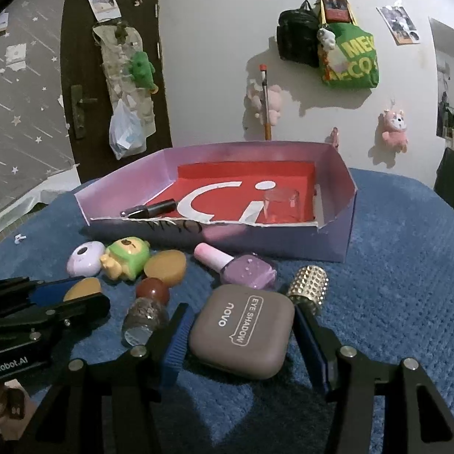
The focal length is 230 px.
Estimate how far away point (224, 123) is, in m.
1.243
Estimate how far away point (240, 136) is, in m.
1.267
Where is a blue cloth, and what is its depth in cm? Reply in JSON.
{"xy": [420, 288], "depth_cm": 14.7}
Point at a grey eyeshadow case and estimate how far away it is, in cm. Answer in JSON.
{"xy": [240, 333], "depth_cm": 10.0}
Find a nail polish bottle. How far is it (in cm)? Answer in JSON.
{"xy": [246, 270], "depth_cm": 16.3}
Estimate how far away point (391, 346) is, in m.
0.113
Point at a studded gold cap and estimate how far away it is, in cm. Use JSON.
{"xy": [308, 288], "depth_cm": 13.7}
